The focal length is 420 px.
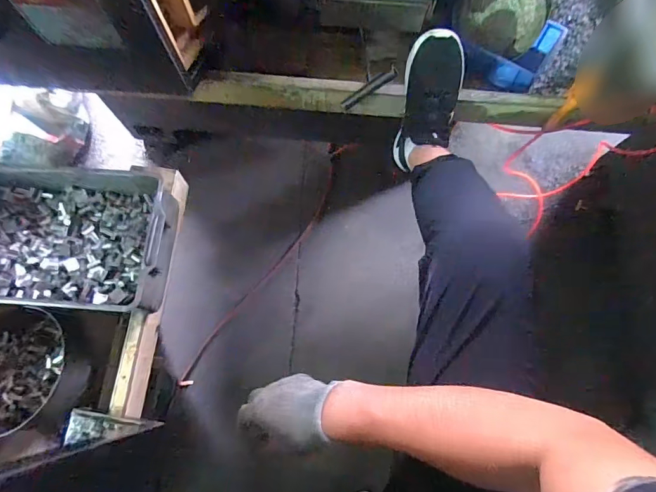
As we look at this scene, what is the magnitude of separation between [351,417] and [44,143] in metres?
1.636

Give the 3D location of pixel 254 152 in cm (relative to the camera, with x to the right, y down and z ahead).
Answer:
(-26.6, -34.0, 154.2)

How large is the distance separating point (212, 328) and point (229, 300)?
117 mm

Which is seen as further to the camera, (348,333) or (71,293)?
(348,333)

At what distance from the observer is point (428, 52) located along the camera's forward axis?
0.758 meters

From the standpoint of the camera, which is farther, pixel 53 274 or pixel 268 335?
pixel 268 335

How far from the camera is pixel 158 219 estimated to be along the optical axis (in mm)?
663

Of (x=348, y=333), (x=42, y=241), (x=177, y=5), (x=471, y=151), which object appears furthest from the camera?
(x=471, y=151)

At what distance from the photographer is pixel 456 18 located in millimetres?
1036

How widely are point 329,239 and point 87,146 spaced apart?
3.388ft

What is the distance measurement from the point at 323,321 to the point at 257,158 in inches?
25.22

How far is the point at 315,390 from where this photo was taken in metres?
0.469

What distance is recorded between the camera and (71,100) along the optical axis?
161.7 cm

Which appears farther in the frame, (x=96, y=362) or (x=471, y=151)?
(x=471, y=151)

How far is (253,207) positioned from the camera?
158.1 centimetres

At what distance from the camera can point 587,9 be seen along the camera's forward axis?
1.051m

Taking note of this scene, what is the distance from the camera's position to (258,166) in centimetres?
155.8

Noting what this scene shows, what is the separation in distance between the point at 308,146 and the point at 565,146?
1019 mm

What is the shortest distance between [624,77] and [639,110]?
0.092 metres

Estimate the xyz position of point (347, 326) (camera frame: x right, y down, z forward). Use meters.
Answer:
(0.069, 0.285, 1.495)

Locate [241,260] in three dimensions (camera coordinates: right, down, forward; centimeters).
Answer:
(-31.8, 5.6, 157.3)

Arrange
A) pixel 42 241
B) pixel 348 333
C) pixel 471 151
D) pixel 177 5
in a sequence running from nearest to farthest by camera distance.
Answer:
1. pixel 177 5
2. pixel 42 241
3. pixel 348 333
4. pixel 471 151

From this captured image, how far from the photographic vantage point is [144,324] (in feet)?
2.349
